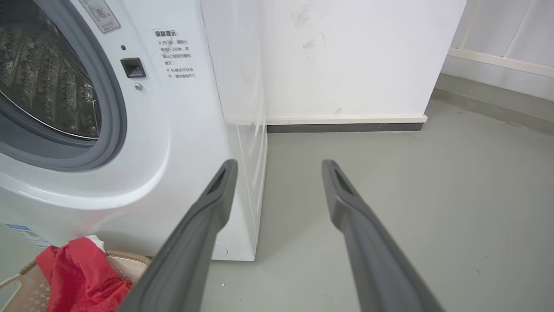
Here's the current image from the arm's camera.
the point at column 381, row 144 camera depth (cm): 87.3
the dark skirting near column 346, row 127 camera depth (cm): 92.9
the point at column 178, row 130 camera depth (cm): 27.6
the point at column 241, row 52 camera depth (cm): 37.8
the point at column 498, row 41 camera depth (cm): 101.9
